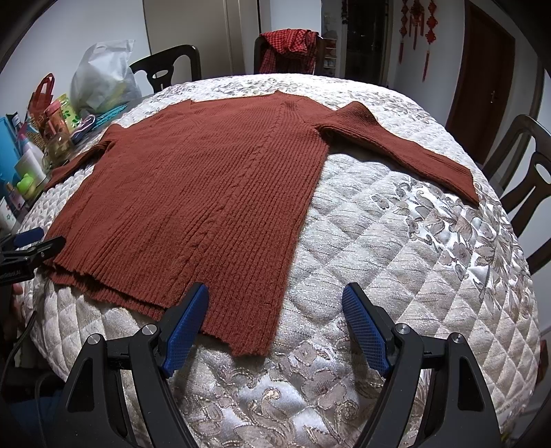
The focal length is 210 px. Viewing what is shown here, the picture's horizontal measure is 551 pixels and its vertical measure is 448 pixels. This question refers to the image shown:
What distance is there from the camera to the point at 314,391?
0.085 meters

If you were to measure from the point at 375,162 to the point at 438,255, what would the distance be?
120mm

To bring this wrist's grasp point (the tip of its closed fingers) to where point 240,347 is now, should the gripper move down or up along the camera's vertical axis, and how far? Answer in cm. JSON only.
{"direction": "down", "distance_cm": 2.3}

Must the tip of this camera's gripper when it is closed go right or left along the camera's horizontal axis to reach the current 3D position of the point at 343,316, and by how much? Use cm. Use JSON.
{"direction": "right", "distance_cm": 3.9}

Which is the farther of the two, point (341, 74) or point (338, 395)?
point (341, 74)

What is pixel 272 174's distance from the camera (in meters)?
0.181

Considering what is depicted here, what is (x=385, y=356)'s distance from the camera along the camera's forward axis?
0.060m

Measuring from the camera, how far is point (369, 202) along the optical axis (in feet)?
0.545

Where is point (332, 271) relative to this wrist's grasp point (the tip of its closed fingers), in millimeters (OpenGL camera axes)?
(36, 11, 0)

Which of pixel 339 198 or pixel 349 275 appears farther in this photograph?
pixel 339 198

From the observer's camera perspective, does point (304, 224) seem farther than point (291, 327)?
Yes

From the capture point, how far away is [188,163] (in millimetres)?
201

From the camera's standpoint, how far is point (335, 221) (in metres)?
0.155

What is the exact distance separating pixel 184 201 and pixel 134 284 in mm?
79

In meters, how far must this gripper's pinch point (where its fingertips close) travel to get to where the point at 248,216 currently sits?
0.056

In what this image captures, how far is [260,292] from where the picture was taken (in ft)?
0.385

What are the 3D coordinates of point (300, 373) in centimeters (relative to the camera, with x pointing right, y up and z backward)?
(1.4, -7.4, -9.3)

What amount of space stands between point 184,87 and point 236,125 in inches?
19.83

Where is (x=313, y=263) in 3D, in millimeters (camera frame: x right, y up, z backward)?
(26, -21, -134)

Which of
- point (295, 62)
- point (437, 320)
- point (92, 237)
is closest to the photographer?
point (437, 320)

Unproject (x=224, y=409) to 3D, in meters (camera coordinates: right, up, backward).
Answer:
(-0.026, -0.093, -0.080)

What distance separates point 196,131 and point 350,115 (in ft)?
0.679

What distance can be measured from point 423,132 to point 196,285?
39.5 cm

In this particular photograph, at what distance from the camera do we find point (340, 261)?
134 mm

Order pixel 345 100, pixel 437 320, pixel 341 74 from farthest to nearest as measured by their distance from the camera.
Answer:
pixel 341 74 → pixel 345 100 → pixel 437 320

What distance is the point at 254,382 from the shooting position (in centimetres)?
9.0

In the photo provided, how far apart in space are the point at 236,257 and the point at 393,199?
0.145 m
